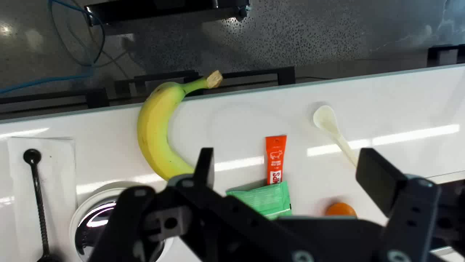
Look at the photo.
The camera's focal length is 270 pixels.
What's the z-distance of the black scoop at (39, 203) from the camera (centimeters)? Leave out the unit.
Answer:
38
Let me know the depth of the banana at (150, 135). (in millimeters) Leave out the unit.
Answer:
364
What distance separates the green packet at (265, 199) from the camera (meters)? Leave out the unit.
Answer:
0.43
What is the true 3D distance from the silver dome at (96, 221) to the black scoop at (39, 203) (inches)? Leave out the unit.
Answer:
3
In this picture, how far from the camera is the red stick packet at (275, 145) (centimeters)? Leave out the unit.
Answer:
43
